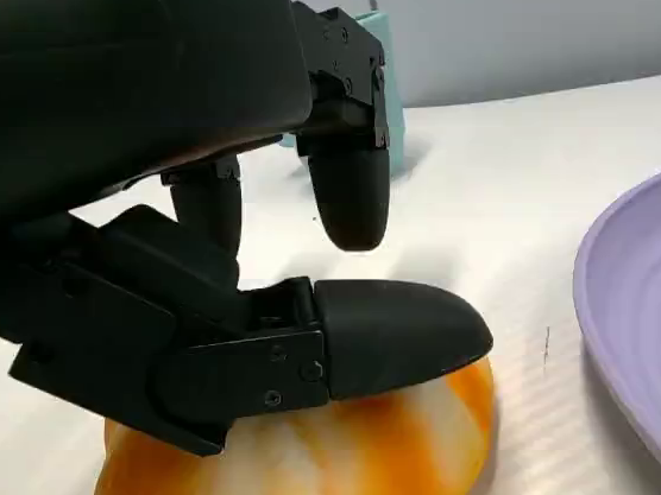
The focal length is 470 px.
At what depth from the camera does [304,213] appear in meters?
0.291

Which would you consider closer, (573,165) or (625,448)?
(625,448)

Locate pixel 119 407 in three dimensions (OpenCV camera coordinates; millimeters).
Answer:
(-36, 27, 78)

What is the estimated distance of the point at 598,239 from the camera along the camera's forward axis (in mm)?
136

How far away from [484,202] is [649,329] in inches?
4.77

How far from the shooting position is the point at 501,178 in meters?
0.258

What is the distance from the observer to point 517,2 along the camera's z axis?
0.360 meters

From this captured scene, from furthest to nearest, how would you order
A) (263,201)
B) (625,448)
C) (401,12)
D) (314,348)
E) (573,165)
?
(401,12)
(263,201)
(573,165)
(625,448)
(314,348)

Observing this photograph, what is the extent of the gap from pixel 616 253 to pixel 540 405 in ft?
0.171

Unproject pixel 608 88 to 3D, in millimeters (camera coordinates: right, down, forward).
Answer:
(201, -116, 340)

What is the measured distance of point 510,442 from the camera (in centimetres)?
11.9

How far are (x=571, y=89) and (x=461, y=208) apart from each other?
0.201m

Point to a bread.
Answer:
(302, 461)

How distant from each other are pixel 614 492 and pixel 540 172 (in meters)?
0.182

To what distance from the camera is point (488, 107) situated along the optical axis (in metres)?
0.378

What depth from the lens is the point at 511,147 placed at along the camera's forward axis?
0.954 ft

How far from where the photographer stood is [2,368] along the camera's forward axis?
0.219 metres

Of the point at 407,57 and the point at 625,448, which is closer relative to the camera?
the point at 625,448
